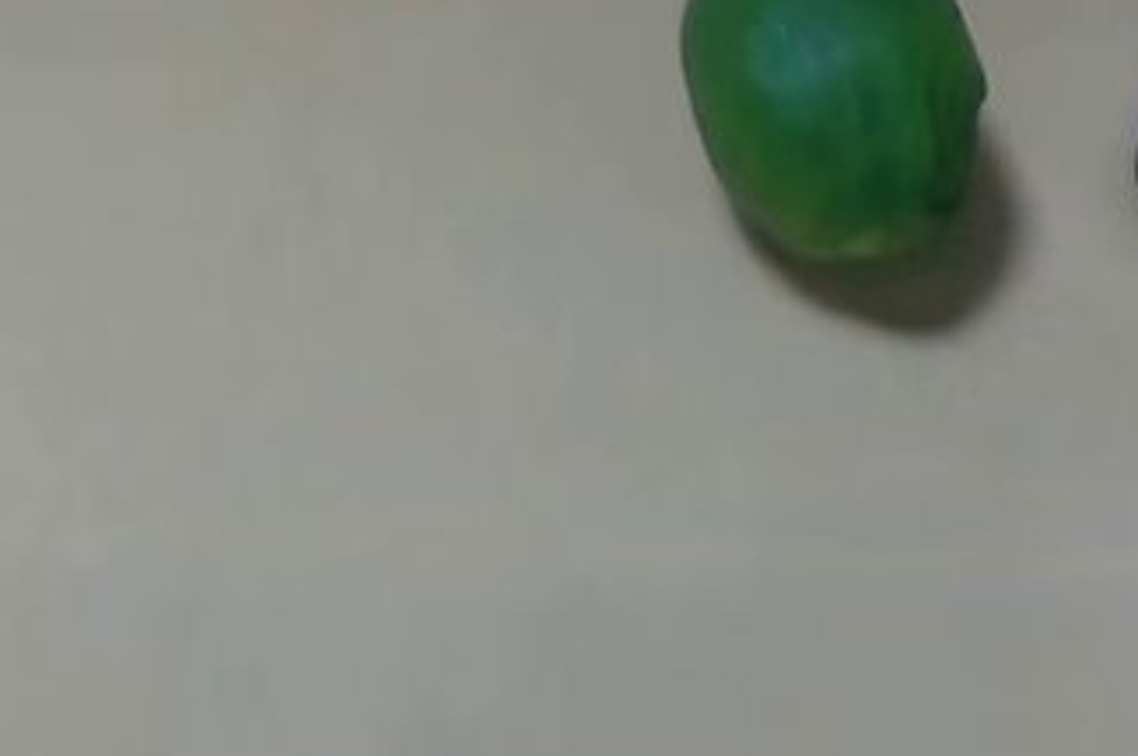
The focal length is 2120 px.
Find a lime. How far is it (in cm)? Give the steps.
Pixel: (835, 78)
Edge pixels: (699, 129), (968, 39)
Span in pixels = √((968 − 699)² + (129 − 39)²) = 284 px
True span ≈ 5.6 cm
Depth = focal length × true span / span in pixels = 2120 × 5.6 / 284 = 41.8 cm
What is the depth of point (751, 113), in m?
0.418
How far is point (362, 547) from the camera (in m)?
0.432
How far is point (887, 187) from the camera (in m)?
0.415
